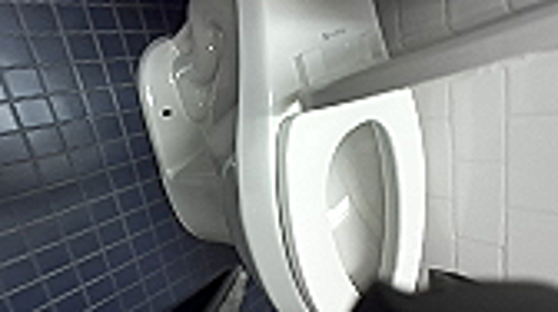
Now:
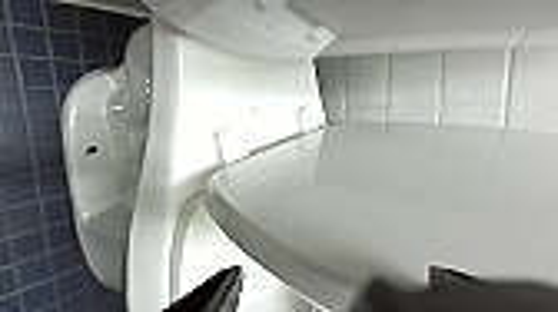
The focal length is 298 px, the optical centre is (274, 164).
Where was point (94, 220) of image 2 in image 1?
[177, 176]
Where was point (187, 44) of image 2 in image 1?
out of view
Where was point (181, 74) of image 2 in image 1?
[263, 3]
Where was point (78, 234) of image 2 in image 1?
[165, 189]
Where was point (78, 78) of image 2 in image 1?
[144, 48]
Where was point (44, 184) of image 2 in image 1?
[134, 146]
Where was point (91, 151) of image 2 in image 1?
[166, 113]
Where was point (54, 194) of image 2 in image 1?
[143, 154]
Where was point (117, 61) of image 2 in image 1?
[175, 27]
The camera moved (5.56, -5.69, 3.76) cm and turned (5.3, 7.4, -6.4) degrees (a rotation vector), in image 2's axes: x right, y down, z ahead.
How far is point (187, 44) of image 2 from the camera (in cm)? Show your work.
Same point in image 1: out of view, so can't triangulate
Depth: about 29.4 cm
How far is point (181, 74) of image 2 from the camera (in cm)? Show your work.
Same point in image 1: (263, 3)
Lens distortion: small
With the camera's turn undone = (263, 3) rotated by (-5.3, -7.4, 6.4) degrees = (241, 33)
Parallax in x = 241 - 181 = 60 px
Pixels from centre = 241 - 274 = -33 px
Depth = (focal length * move right - pixels from centre * move ahead) / parallax = (298 * 5.56 - (-33) * 3.76) / 60 = (1656.88 - (-124.08)) / 60 = 1780.96 / 60 = 29.7 cm
